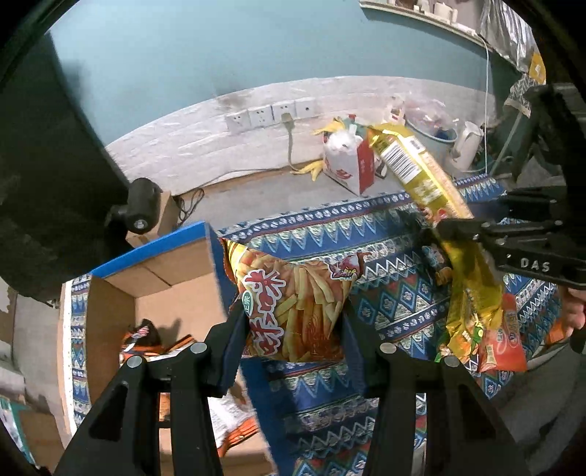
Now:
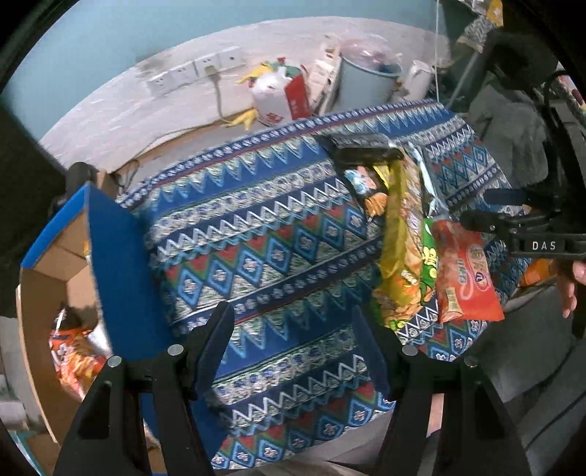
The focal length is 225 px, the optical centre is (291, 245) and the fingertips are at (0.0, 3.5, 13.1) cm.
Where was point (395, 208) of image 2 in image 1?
[460, 279]
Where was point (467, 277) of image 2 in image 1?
[503, 336]
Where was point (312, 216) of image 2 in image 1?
[394, 282]
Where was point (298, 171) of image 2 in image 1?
[384, 241]
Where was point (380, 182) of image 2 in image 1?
[447, 258]
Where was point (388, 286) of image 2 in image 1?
[453, 342]
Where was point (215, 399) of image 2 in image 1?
[288, 428]
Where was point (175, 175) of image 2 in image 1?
[278, 227]
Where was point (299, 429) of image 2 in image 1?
[338, 462]
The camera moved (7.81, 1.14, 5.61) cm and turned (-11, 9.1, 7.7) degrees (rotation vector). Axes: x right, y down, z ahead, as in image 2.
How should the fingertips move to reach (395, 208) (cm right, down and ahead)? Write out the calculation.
In image 1: (460, 279)
Lens distortion: too large to triangulate
Estimated depth ≈ 21.7 cm
Right of the camera ≈ 11.0 cm
Down from the camera ≈ -4.0 cm
Offset = (right, down, depth) - fingertips = (11.0, -4.0, 21.7) - (0.0, 3.5, 13.1) = (11.0, -7.5, 8.6) cm
Between the fingers? no
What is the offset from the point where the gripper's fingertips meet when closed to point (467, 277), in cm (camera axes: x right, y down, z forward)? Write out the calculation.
In image 1: (503, 336)
Lens distortion: too large to triangulate
Estimated depth ≈ 22.0 cm
Right of the camera ≈ 22.4 cm
Down from the camera ≈ 4.0 cm
Offset = (right, down, depth) - fingertips = (22.4, 4.0, 22.0) - (0.0, 3.5, 13.1) = (22.4, 0.5, 8.9) cm
Between the fingers? no
